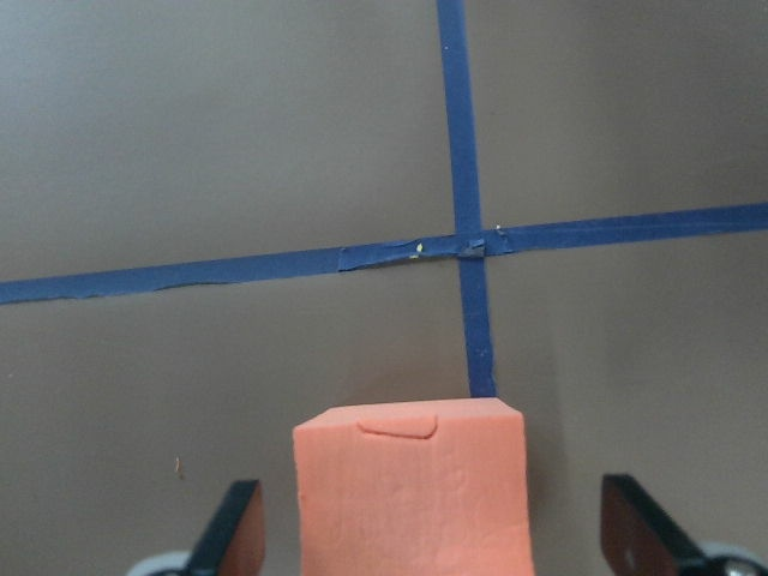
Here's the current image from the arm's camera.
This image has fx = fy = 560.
Say how far the tool tip is from the orange block. Answer in mm.
Answer:
19
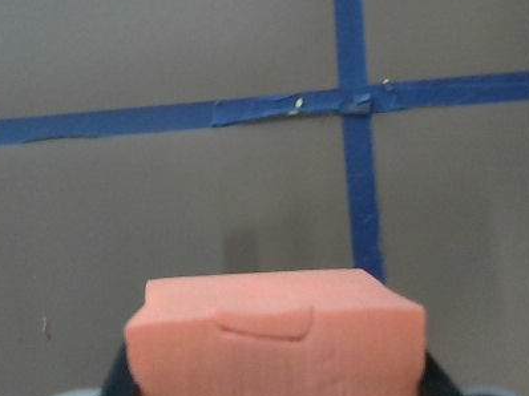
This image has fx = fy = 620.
Say how far the tool tip is from the orange block. Answer in mm.
Answer:
39
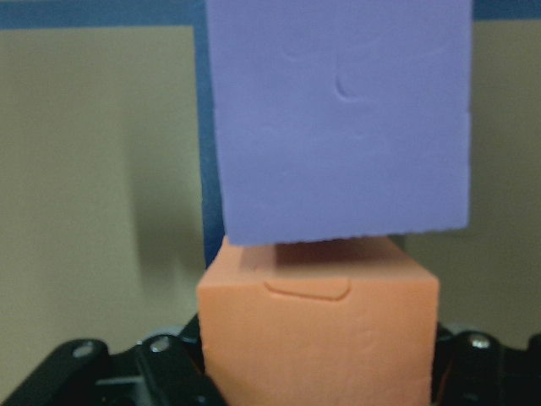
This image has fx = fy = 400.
Say how far the tool tip is from the orange block at <325, 323>. Answer in mm.
Answer:
58
